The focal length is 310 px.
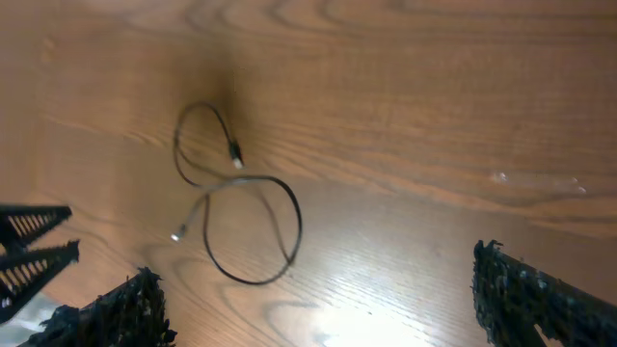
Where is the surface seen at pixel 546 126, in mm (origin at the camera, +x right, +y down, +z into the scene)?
(254, -48, 327)

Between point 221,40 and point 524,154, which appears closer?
point 524,154

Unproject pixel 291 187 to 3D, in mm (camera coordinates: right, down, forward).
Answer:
(-21, 23, 471)

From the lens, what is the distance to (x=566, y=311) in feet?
0.200

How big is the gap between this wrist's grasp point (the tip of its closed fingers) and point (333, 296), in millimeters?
371

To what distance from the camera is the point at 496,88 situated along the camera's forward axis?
1.145 feet

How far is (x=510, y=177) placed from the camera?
0.341 meters

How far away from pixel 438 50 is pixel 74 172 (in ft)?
2.730

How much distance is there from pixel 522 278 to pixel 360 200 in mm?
349

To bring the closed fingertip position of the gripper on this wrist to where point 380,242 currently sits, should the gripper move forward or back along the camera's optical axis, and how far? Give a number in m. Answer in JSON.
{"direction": "forward", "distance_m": 0.313}

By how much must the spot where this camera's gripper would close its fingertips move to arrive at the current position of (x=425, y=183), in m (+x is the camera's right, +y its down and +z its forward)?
(0.147, -0.021, 0.288)

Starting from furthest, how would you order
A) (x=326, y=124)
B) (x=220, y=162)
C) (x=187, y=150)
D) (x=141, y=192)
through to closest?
1. (x=141, y=192)
2. (x=187, y=150)
3. (x=220, y=162)
4. (x=326, y=124)

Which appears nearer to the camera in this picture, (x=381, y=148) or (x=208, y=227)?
(x=381, y=148)

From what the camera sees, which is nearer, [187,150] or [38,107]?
[187,150]

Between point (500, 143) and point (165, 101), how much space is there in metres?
0.565

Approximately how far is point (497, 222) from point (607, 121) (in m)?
0.140

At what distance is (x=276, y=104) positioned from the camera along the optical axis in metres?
0.487

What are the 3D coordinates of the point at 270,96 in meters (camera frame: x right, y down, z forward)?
(-0.055, -0.118, 0.492)

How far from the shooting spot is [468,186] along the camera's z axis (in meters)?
0.361

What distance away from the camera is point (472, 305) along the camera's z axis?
35.6cm

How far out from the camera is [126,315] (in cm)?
7.8

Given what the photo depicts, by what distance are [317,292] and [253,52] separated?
38.7 centimetres

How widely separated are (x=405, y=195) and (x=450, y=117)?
10.8cm

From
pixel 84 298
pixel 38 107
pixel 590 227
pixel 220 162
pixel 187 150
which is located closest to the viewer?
pixel 590 227

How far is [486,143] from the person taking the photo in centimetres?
35.3

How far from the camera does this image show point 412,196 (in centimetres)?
39.0

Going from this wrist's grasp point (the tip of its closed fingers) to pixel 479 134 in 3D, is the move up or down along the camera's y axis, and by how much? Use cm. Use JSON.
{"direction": "up", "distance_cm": 7.8}
